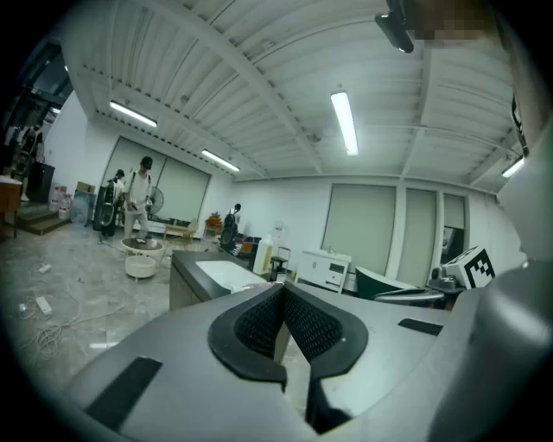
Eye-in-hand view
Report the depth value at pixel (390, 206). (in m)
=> 2.57 m
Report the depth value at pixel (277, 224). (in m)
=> 3.81 m
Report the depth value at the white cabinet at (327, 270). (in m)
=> 2.48 m
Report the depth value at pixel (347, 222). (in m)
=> 3.05 m
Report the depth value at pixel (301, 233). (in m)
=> 3.55 m
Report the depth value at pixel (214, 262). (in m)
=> 0.84 m
